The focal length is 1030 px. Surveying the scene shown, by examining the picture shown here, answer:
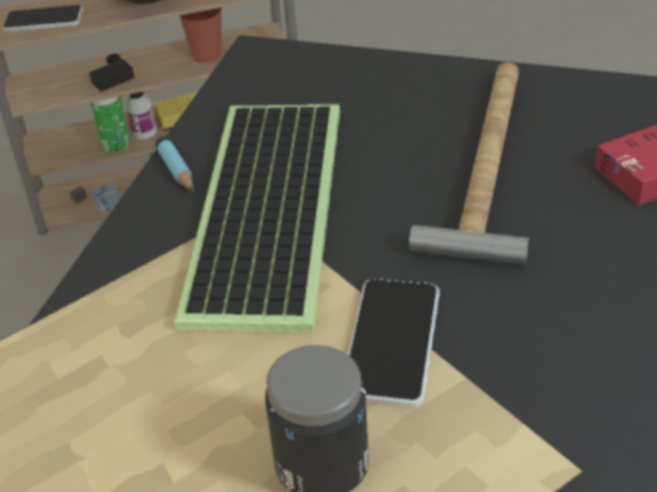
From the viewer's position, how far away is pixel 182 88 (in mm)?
2531

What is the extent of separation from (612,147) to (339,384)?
0.48 meters

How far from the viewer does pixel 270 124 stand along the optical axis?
118.3 centimetres

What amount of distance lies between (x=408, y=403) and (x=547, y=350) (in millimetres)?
138

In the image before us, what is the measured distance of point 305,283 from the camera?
98.1cm

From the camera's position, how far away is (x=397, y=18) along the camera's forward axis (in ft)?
8.92

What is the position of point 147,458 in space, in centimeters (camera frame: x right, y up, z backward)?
(-15.1, -17.8, -85.5)

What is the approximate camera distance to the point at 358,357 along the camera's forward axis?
0.92 meters

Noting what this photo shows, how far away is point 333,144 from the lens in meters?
1.15

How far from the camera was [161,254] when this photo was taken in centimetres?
105.1

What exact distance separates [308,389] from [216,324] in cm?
21.3

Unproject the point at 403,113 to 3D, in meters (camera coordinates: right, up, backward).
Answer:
(0.087, 0.154, -1.213)

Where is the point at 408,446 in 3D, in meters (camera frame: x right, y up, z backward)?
(0.065, -0.164, -0.853)

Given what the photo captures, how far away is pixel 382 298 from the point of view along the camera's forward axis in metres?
0.97

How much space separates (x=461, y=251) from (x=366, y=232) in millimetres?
105

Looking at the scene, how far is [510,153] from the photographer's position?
3.749 feet
